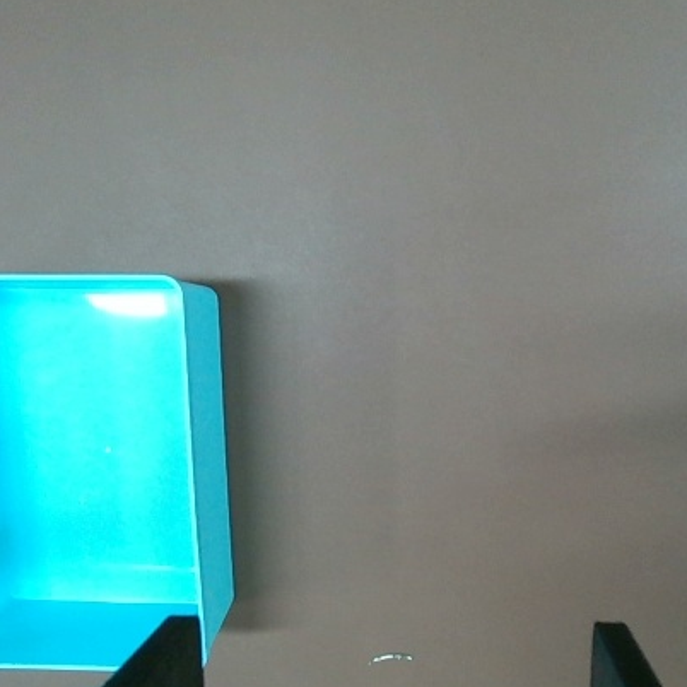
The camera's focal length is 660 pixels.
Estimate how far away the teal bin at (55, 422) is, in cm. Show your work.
True size: about 33.5 cm
Edges: (60, 275), (60, 669)
Size in the image = 669 - 275 = 394 px
Distance from the camera = focal length * true size / size in the image = 660 * 33.5 / 394 = 56.1 cm
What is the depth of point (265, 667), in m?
0.649
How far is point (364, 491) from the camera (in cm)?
61.1
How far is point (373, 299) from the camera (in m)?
0.576
